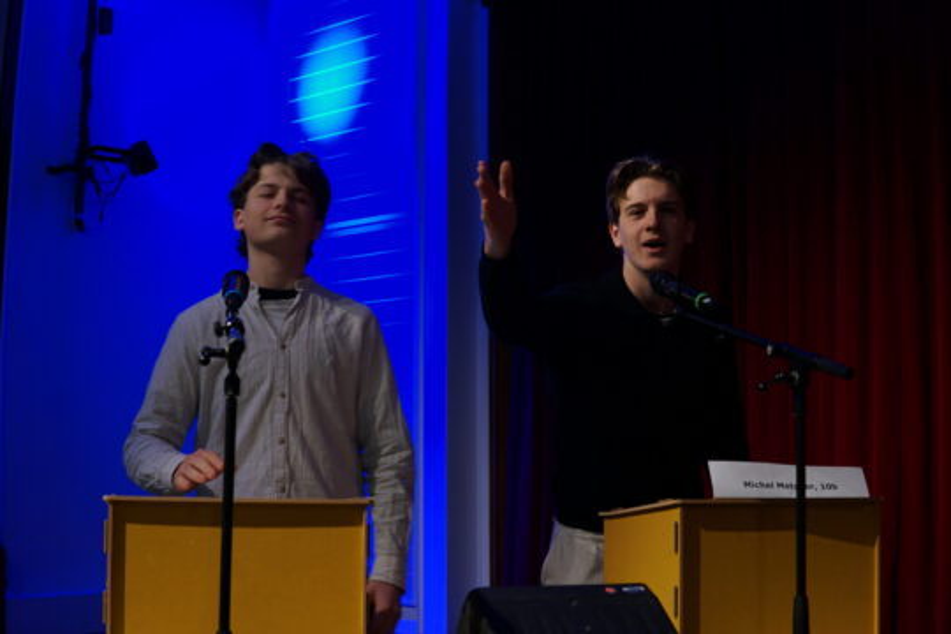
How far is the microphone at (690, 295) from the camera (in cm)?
223.7
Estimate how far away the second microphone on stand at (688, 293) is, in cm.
223.7
